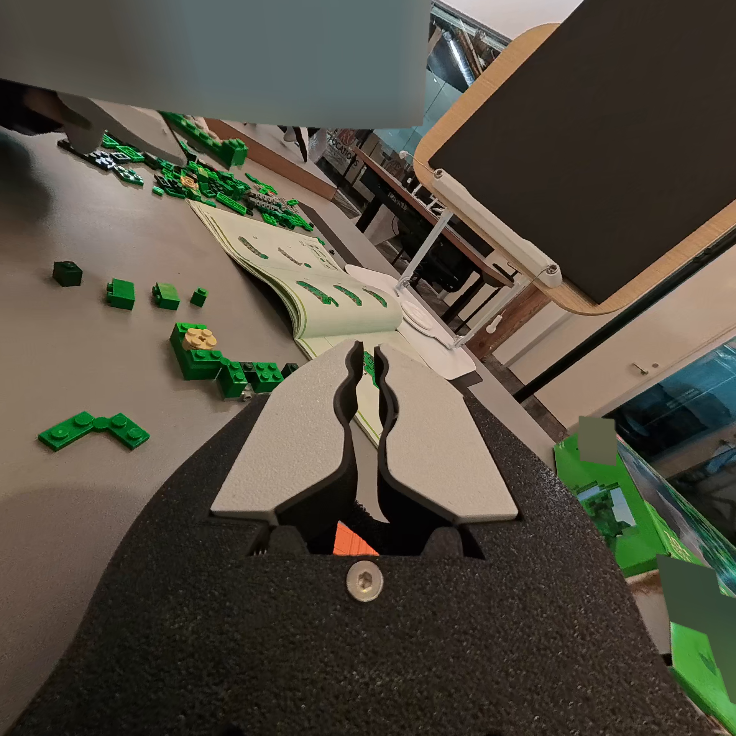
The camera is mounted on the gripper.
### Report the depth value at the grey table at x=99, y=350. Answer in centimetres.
approximately 15.0 centimeters

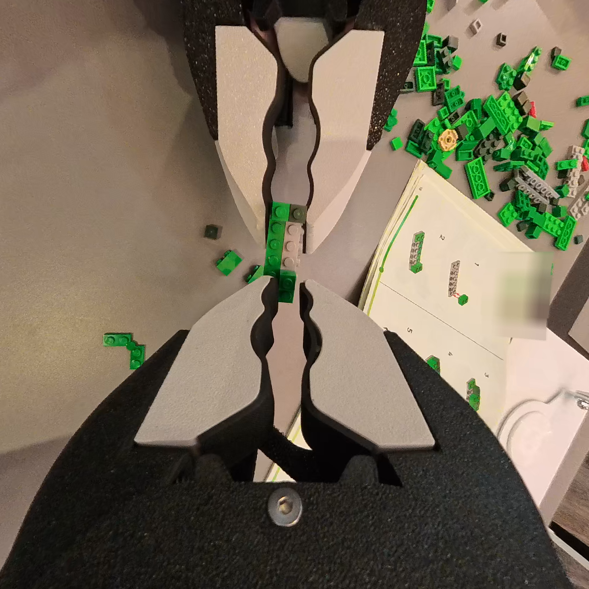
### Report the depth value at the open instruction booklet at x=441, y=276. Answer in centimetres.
approximately 27.0 centimeters

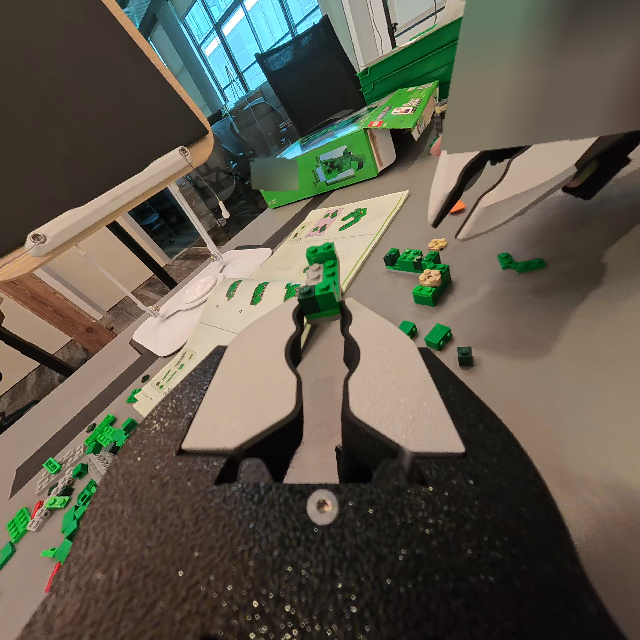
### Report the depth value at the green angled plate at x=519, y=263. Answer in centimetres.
approximately 19.8 centimeters

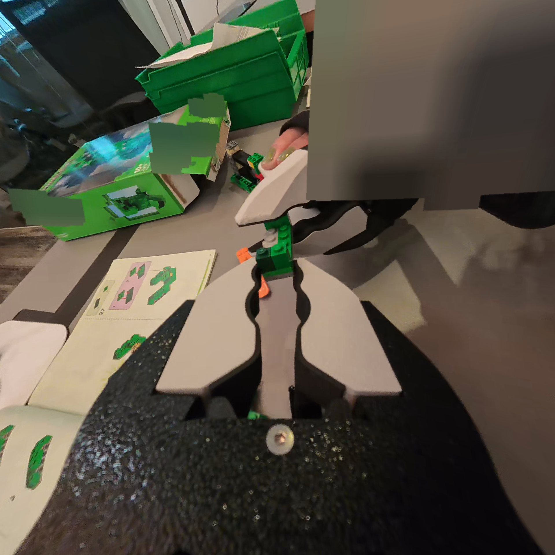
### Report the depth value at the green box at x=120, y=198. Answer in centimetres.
approximately 35.3 centimeters

